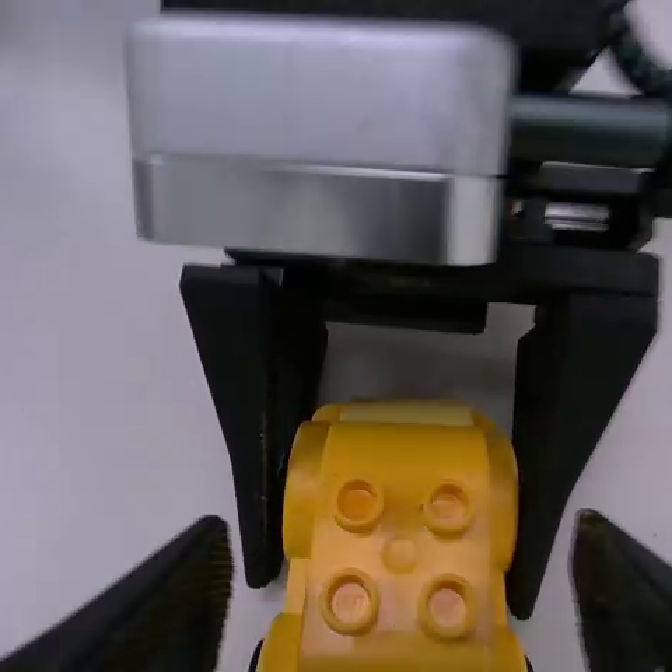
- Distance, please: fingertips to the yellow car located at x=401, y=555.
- approx 0.2 centimeters
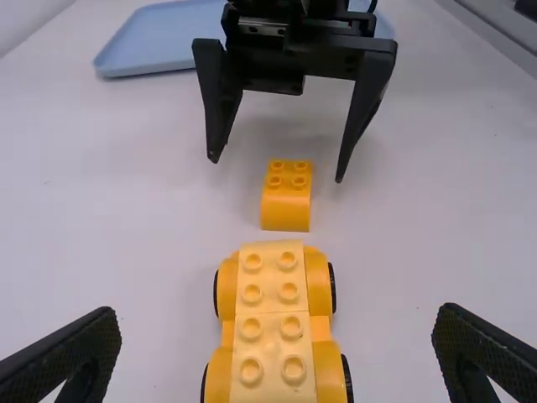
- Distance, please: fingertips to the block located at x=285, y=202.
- approx 12.2 centimeters
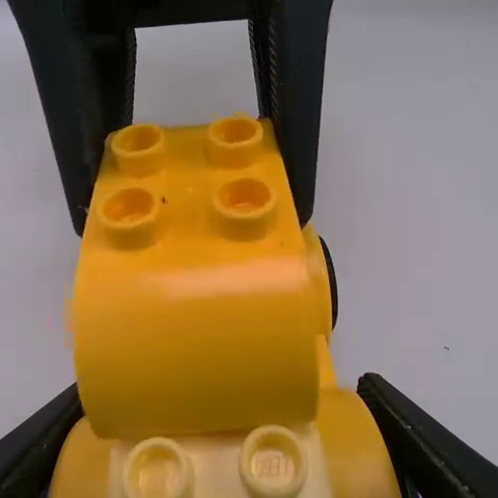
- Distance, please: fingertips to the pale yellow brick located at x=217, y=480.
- approx 3.7 centimeters
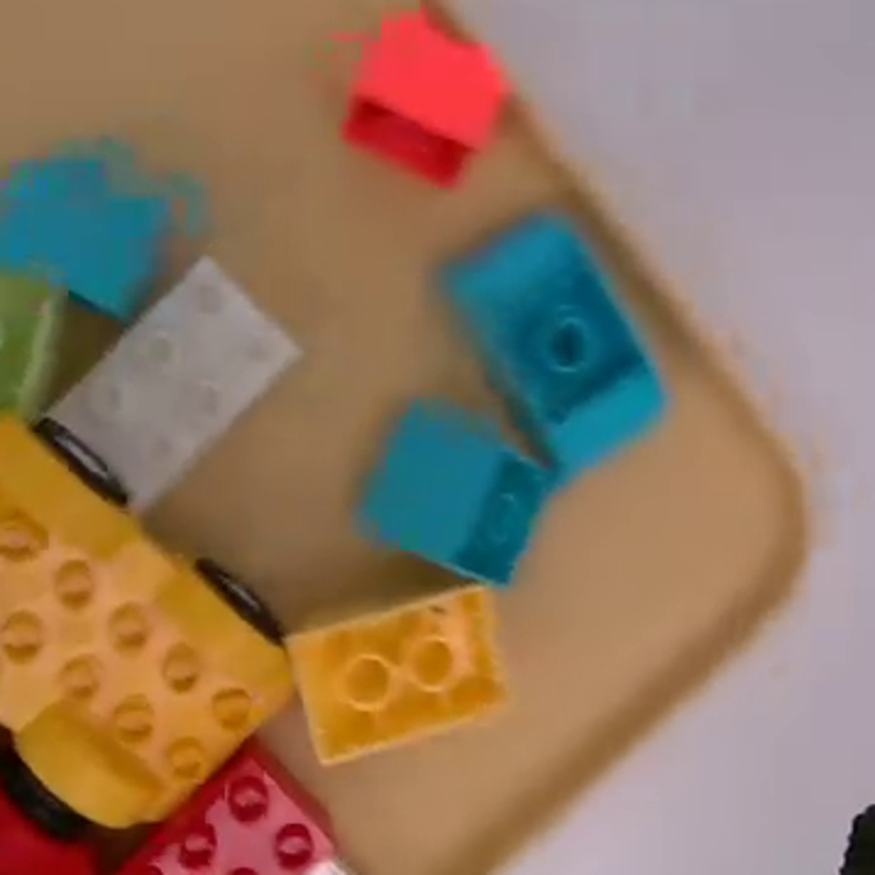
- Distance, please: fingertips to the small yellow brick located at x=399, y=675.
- approx 13.6 centimeters
